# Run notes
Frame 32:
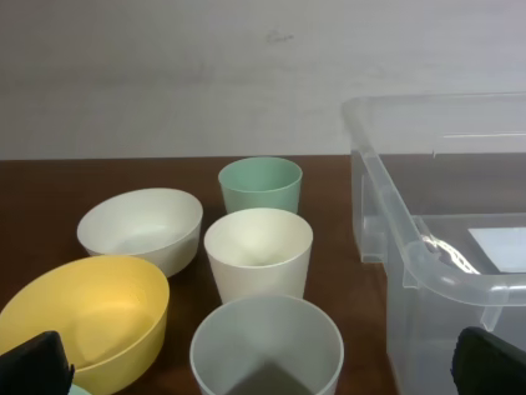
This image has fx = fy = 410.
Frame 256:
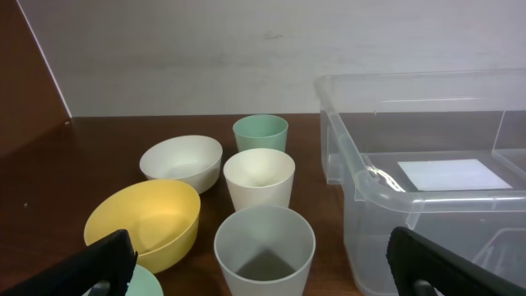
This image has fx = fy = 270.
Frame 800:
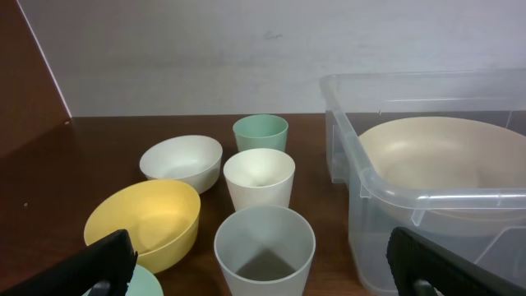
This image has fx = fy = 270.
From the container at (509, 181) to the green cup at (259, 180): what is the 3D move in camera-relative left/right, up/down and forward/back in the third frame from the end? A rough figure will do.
Left: 26 cm, up: 0 cm, back: 1 cm
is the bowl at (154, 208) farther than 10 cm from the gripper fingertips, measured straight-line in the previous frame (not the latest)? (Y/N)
Y
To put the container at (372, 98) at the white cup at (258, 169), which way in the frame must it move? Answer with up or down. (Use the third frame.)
Down
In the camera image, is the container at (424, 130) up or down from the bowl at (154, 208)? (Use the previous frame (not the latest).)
Up
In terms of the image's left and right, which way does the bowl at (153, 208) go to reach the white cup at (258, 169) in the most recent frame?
Right
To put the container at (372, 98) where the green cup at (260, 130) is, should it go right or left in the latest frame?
Left
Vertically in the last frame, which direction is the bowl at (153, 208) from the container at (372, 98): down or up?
Down
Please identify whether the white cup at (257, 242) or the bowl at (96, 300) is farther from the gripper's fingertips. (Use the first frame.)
The bowl
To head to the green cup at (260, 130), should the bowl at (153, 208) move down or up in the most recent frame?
Up
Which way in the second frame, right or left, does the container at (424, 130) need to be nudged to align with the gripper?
Left
